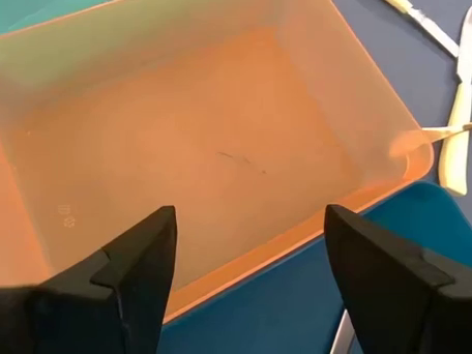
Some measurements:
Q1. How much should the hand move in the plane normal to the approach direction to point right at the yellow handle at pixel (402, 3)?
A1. Right: 15.6 cm, then up: 9.1 cm

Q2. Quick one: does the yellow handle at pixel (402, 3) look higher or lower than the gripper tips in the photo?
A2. Higher

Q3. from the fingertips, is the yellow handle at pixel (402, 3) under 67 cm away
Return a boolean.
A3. True

